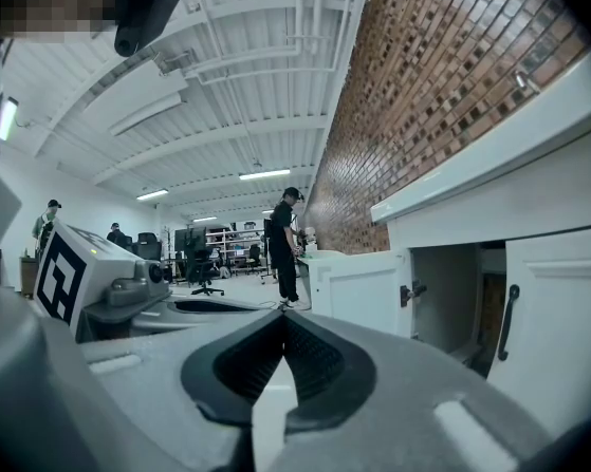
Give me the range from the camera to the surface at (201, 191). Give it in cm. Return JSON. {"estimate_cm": 393}
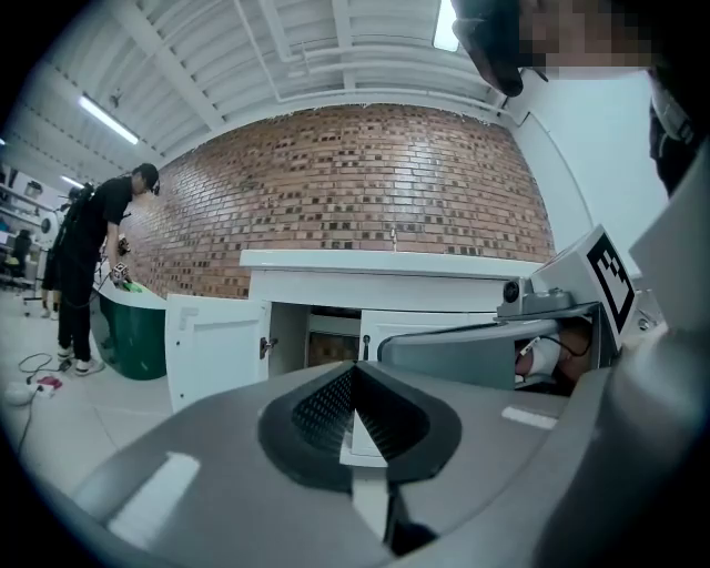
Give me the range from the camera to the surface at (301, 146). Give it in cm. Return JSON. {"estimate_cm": 111}
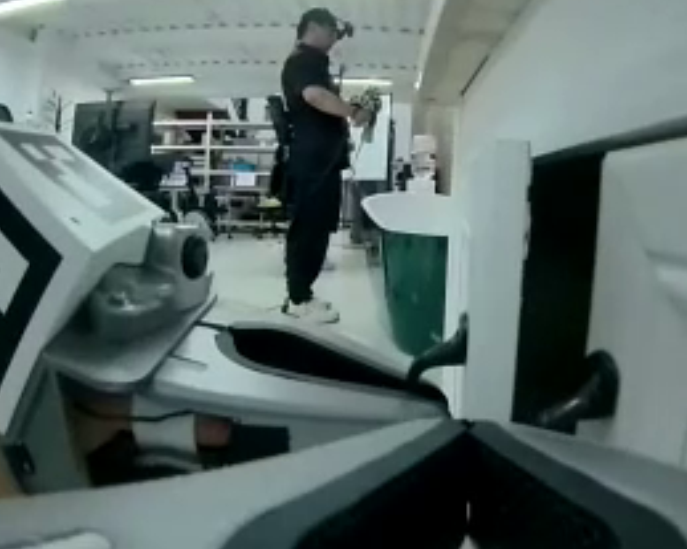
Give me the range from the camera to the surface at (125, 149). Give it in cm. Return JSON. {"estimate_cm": 388}
